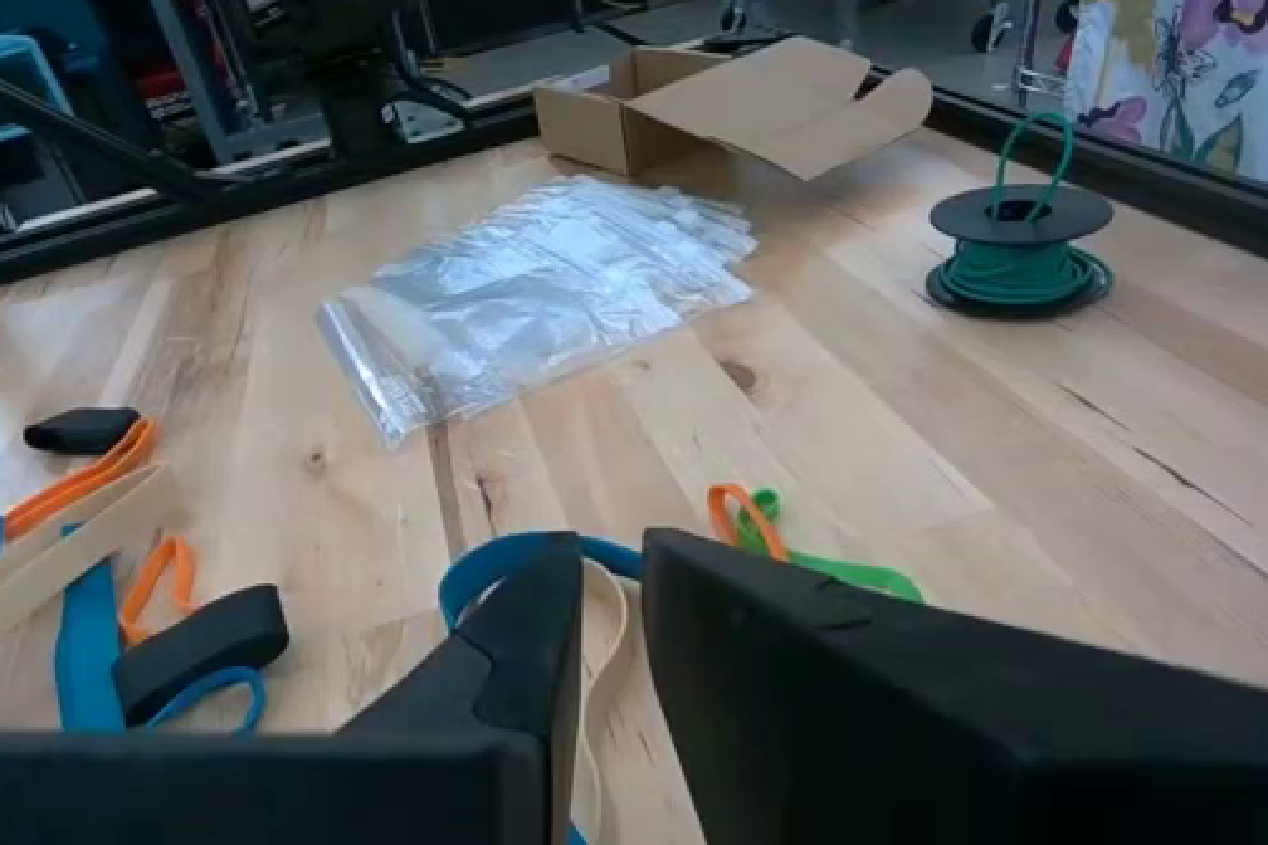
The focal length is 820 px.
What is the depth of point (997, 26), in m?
2.845
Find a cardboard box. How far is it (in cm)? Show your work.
Pixel: (766, 101)
Opposite edges: (537, 108), (929, 108)
Span in pixels = 929 - 537 = 392 px
Actual span ≈ 26.2 cm
Depth = focal length * actual span / span in pixels = 820 * 26.2 / 392 = 54.8 cm
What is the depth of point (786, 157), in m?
0.455
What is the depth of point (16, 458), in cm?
41.8
